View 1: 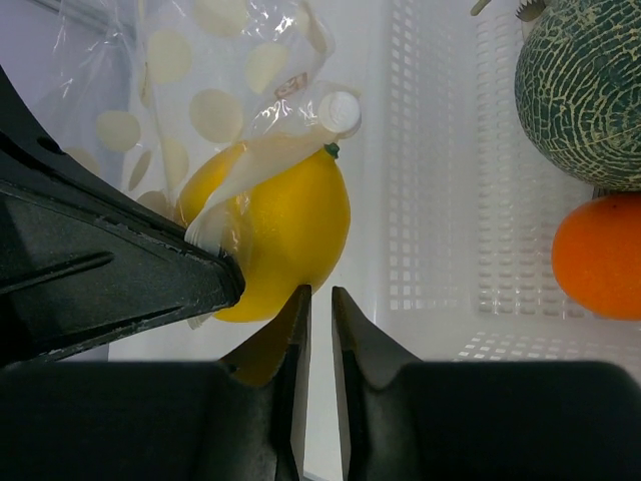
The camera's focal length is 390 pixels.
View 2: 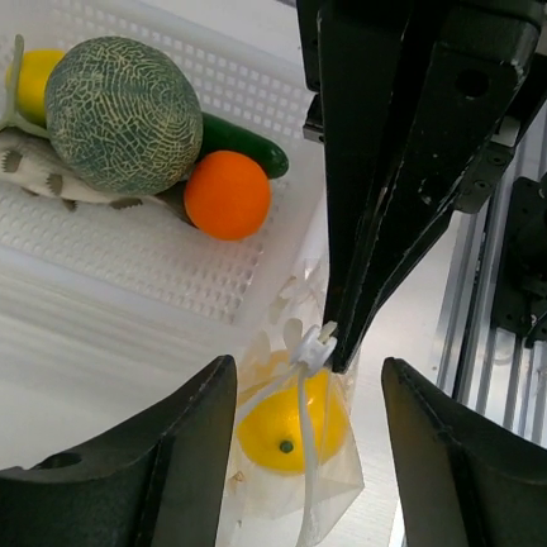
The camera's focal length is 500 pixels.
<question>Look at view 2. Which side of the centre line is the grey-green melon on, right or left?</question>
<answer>left</answer>
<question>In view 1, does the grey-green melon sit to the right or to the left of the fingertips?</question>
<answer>right</answer>
